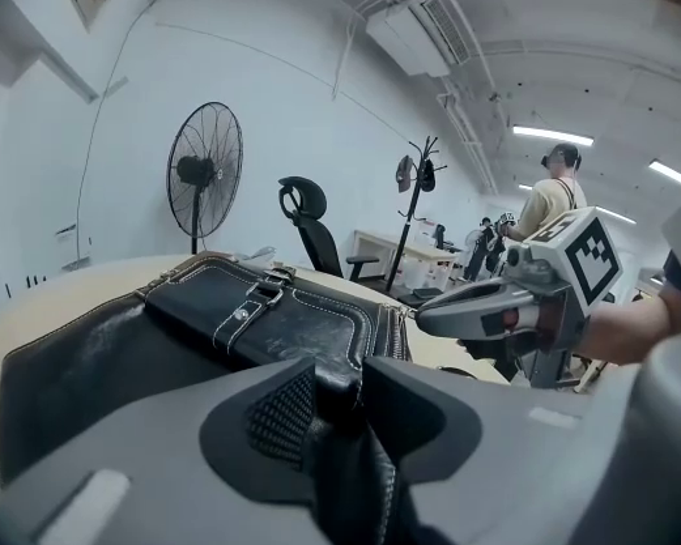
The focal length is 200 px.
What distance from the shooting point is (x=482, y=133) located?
2698mm

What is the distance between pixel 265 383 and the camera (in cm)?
7.8

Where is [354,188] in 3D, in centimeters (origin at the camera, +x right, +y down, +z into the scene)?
(16.5, -94.2, 209.7)

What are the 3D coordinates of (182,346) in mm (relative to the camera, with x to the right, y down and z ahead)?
(-118, 57, 119)

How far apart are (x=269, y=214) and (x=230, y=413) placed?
173.0cm

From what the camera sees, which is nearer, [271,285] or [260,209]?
[271,285]

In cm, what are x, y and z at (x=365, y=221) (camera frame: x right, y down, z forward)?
(31.1, -63.6, 238.8)

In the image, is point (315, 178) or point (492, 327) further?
point (315, 178)

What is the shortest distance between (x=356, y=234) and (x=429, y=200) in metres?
1.775

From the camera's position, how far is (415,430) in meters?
0.071

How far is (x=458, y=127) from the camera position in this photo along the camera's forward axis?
2.556 meters

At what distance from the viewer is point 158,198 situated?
0.934 meters

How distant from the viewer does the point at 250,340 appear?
0.402 ft

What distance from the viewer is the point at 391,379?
8.7 centimetres

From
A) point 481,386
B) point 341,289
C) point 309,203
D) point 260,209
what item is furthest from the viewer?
point 260,209

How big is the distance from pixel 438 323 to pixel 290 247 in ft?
5.901

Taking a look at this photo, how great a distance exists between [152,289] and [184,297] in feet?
0.121

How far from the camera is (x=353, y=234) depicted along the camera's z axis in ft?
7.701

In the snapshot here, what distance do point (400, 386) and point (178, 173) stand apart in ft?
4.329

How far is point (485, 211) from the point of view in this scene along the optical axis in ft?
15.614

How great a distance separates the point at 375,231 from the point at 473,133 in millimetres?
2668

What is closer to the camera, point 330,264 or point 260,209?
point 330,264

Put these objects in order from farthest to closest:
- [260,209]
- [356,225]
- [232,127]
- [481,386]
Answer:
[356,225]
[260,209]
[232,127]
[481,386]
